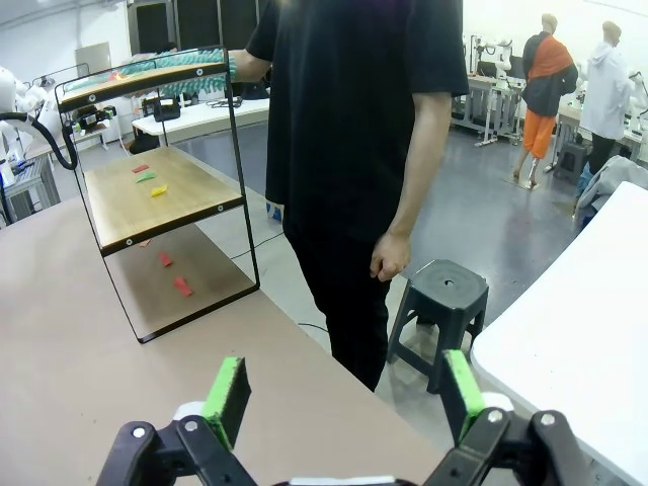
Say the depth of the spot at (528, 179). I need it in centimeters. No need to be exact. 324 cm
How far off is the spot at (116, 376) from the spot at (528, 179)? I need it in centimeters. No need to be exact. 378 cm
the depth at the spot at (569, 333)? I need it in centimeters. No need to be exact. 46 cm
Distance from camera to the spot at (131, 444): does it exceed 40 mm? yes
